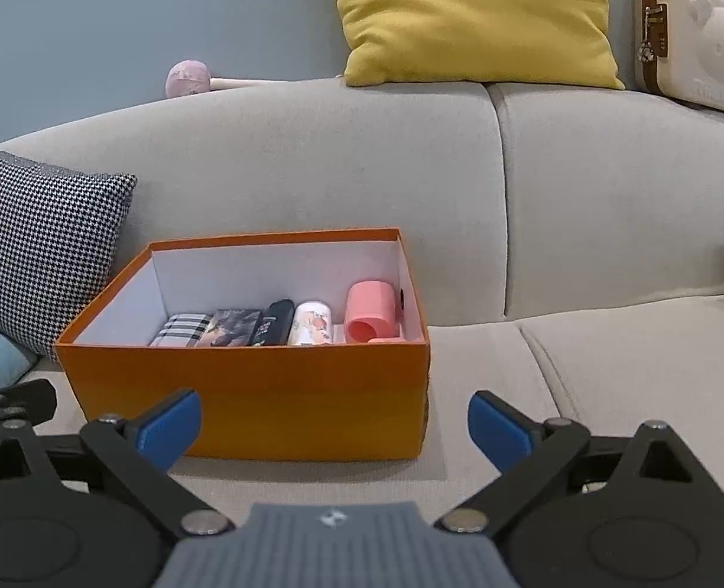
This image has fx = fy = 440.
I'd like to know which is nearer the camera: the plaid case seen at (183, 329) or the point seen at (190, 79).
plaid case

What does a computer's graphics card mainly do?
It processes and produces the images shown on the screen.

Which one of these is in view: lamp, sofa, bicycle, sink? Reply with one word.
Sofa

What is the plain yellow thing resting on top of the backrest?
a yellow cushion

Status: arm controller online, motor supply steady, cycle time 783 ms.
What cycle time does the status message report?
783 ms

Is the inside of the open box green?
No, the inside of the open box is white.

